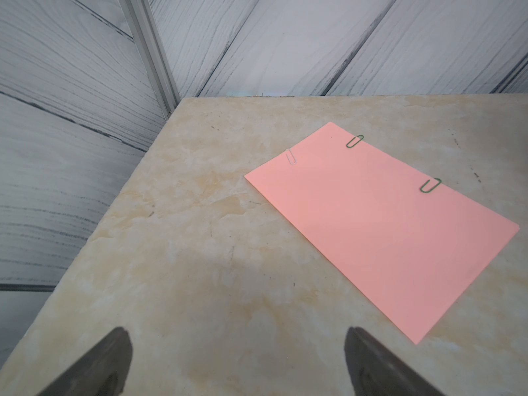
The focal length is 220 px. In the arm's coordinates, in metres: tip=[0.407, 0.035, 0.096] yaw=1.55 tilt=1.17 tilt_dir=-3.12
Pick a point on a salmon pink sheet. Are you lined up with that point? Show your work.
Salmon pink sheet: at (386, 226)
Going straight down, the gripper lands at: (245, 363)
Gap right in the picture: about 0.135 m
Gap up in the picture: about 0.097 m
Picture right, in the arm's axes = (cos(yaw), sin(yaw)) = (cos(1.55), sin(1.55)) = (0.021, 1.000)
Picture up, in the arm's axes = (-sin(yaw), cos(yaw)) = (-1.000, 0.021)
Move = gap right * picture right + gap up * picture up = 0.135 * (0.021, 1.000) + 0.097 * (-1.000, 0.021) = (-0.094, 0.137) m
New position = tip + move = (0.407, 0.035) + (-0.094, 0.137) = (0.313, 0.172) m
Length of the move = sqrt((-0.094)^2 + 0.137^2) = 0.166 m
Lined up (within 0.02 m)? 0.166 >= 0.02, so no
